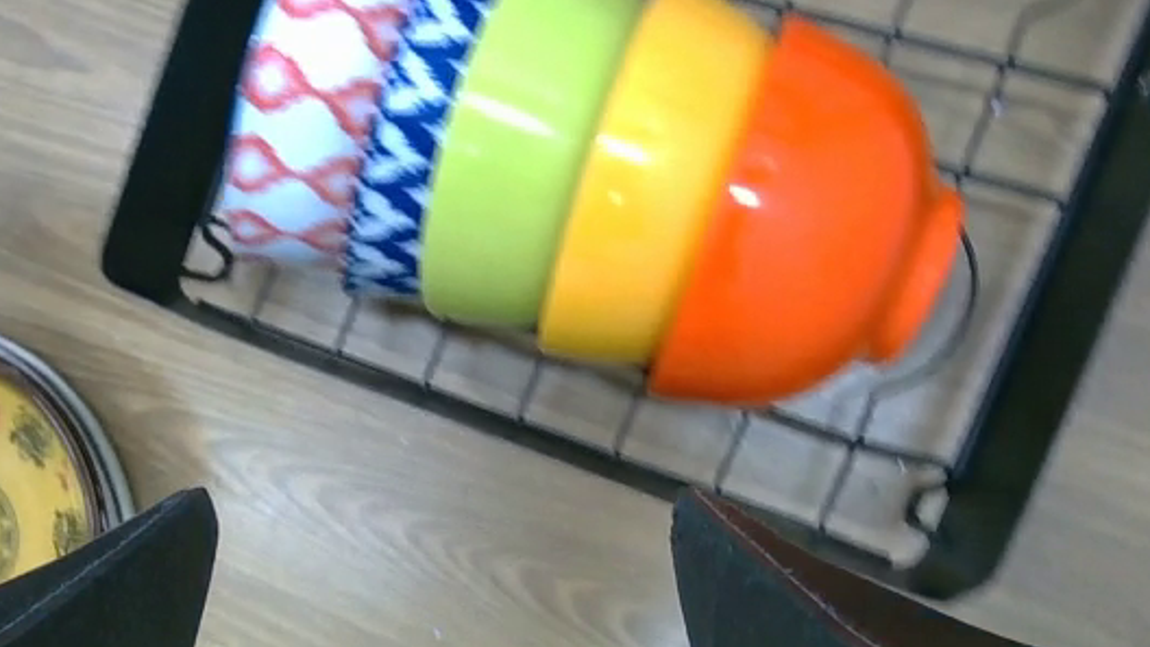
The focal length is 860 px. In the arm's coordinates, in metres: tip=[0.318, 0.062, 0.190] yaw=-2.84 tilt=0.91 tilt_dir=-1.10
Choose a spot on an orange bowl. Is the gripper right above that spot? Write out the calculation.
Orange bowl: pixel (828, 245)
Spot straight below the gripper: (552, 462)
Gap right in the picture ~ 0.078 m
Gap up in the picture ~ 0.056 m
Picture right, in the arm's axes = (cos(yaw), sin(yaw)) = (cos(-2.84), sin(-2.84)) = (-0.955, -0.297)
Picture up, in the arm's axes = (-sin(yaw), cos(yaw)) = (0.297, -0.955)
Move = gap right * picture right + gap up * picture up = 0.078 * (-0.955, -0.297) + 0.056 * (0.297, -0.955) = (-0.058, -0.077) m
Goal = tip + move = (0.318, 0.062) + (-0.058, -0.077) = (0.260, -0.015) m
Distance to move = sqrt((-0.058)**2 + (-0.077)**2) = 0.096 m
Lined up (within 0.02 m)? 0.096 >= 0.02, so no
